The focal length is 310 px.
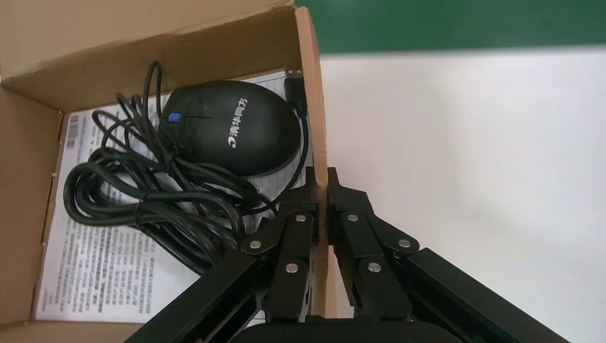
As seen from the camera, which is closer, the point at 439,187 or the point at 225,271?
the point at 225,271

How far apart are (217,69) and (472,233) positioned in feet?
0.723

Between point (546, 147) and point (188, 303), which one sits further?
point (546, 147)

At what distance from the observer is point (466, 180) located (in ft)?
0.790

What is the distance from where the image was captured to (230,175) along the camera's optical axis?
185mm

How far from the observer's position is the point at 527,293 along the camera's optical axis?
213 mm

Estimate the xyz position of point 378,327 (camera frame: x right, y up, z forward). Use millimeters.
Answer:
(16, -33, 67)

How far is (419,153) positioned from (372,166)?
40 mm

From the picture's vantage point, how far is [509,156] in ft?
0.761

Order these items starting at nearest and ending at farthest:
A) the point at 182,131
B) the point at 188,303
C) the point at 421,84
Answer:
the point at 188,303, the point at 182,131, the point at 421,84

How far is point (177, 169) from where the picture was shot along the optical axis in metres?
0.187

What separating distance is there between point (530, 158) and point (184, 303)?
25.0 cm

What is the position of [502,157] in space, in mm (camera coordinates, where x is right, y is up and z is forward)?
(149, 13, 234)

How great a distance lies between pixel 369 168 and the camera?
0.892ft

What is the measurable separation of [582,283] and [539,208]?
53mm

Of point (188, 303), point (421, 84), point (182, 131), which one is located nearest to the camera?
point (188, 303)

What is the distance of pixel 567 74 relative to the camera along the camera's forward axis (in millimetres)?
228

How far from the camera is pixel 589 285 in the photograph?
0.202 metres

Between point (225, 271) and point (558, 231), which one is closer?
point (225, 271)

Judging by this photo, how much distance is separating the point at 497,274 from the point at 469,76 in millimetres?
156

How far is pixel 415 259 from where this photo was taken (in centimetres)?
9.3

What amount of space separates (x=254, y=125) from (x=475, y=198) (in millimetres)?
175

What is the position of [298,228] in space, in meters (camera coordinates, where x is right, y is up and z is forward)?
(-0.002, -0.019, 0.109)
